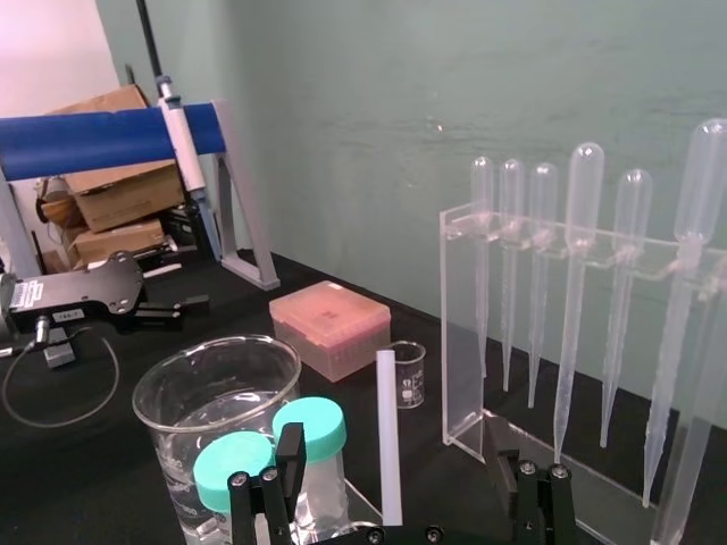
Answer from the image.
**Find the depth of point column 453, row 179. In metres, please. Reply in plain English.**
Point column 453, row 179 sits 0.808 metres from the camera.

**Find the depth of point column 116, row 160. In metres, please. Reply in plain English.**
Point column 116, row 160 sits 0.554 metres from the camera.

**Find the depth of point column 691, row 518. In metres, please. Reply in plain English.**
Point column 691, row 518 sits 0.276 metres from the camera.

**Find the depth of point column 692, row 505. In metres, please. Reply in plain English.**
Point column 692, row 505 sits 0.283 metres from the camera.

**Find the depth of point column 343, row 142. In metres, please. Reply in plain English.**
Point column 343, row 142 sits 1.016 metres from the camera.

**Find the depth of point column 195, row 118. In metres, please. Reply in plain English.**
Point column 195, row 118 sits 0.610 metres from the camera.

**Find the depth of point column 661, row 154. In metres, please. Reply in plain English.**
Along the camera's viewing axis, point column 661, row 154 is 0.545 metres out.

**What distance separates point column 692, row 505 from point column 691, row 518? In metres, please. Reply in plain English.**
The direct distance between point column 692, row 505 and point column 691, row 518 works out to 0.010 metres.

